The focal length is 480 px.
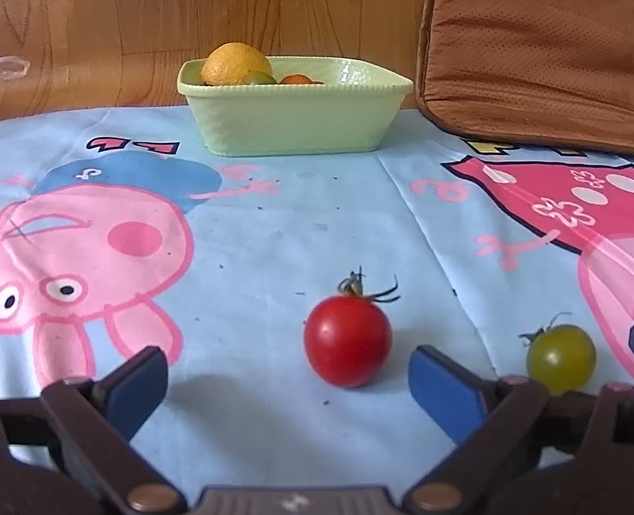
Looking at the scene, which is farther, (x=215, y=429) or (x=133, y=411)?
(x=215, y=429)

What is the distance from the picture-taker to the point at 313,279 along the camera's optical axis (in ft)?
0.69

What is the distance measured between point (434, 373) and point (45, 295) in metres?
0.16

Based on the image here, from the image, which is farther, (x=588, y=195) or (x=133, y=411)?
(x=588, y=195)

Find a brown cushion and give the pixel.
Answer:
(540,38)

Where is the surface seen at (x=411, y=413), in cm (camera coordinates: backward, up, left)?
(-15.2, -5.2, -3.2)

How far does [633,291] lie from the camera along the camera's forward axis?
0.21 meters

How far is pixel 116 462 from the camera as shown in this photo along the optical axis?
65 millimetres

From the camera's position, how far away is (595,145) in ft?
1.25

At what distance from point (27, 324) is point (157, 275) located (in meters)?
0.06

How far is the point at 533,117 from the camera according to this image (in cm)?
44.8

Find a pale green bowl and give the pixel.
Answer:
(296, 116)

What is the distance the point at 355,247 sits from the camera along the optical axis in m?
0.23

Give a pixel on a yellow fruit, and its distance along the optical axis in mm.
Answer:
(235, 64), 363 mm

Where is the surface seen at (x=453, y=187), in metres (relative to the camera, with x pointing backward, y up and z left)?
(-0.297, 0.044, -0.088)

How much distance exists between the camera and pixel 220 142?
0.32 m

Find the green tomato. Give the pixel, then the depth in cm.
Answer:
(561,358), 14.9 cm

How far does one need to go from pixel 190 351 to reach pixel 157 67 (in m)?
0.41

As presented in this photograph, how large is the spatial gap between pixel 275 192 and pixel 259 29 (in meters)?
0.28

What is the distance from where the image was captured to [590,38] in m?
0.47

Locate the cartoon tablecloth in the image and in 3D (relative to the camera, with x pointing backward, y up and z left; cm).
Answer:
[283, 225], at (-24.9, 1.7, 1.7)

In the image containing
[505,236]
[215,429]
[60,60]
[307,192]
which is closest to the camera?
[215,429]

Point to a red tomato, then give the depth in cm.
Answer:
(347, 341), 14.8 cm
